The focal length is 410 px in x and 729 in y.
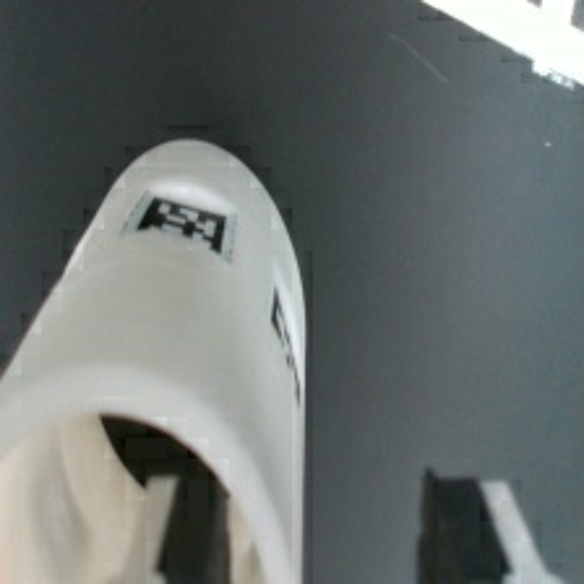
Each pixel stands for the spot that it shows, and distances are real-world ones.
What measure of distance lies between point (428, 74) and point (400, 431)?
0.277 ft

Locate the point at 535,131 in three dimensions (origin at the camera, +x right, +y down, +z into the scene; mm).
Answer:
(98, -36, 169)

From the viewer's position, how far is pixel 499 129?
0.547 ft

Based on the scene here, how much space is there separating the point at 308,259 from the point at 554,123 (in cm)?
10.5

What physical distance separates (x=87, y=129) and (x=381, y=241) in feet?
0.375

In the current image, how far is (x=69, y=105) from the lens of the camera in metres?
0.149

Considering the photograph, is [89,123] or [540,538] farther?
[540,538]

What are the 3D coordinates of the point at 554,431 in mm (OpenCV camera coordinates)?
(117, 37, 188)

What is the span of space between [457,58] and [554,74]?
41 mm

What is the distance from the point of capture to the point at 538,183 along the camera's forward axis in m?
0.172

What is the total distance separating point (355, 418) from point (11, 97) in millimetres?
148

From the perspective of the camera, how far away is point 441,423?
0.181m

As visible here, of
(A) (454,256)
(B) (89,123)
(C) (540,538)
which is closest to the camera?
(B) (89,123)

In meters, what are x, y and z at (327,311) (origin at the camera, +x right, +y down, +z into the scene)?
(0.013, 0.006, 0.169)

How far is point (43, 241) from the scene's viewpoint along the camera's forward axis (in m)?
0.154

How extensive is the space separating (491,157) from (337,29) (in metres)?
0.070

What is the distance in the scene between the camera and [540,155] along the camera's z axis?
17.0 cm

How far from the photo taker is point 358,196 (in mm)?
164

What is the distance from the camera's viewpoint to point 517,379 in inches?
7.18

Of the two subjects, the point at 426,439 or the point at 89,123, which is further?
the point at 426,439

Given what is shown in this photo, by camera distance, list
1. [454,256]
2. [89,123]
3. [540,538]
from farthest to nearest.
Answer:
1. [540,538]
2. [454,256]
3. [89,123]

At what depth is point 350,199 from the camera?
6.46 inches
